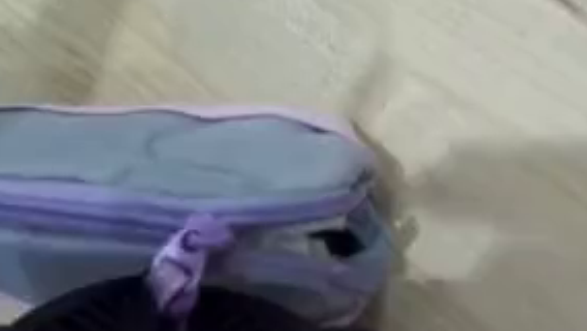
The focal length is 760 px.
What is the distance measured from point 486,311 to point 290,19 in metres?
0.120

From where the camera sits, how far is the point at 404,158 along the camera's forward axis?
10.57 inches

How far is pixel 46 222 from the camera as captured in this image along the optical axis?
20.1cm

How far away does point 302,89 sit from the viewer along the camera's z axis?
27.6 cm

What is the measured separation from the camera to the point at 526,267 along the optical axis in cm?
26.0

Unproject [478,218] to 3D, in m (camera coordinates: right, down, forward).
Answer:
(0.060, 0.018, 0.263)

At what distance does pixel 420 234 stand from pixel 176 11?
12.0 cm

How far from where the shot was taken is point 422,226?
26.7cm

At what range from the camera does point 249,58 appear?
0.918ft

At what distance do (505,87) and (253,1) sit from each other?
0.091 m

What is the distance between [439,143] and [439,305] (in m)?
0.054

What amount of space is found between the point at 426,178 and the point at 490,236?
28 millimetres

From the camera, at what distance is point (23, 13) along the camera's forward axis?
30.0cm

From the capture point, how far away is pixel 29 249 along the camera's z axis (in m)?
0.203

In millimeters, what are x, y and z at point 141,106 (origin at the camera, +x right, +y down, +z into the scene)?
(-59, -23, 289)

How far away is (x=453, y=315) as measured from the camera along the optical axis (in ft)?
0.868

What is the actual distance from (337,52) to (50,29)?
115 mm

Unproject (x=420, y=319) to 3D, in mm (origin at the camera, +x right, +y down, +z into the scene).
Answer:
(43, 53, 267)
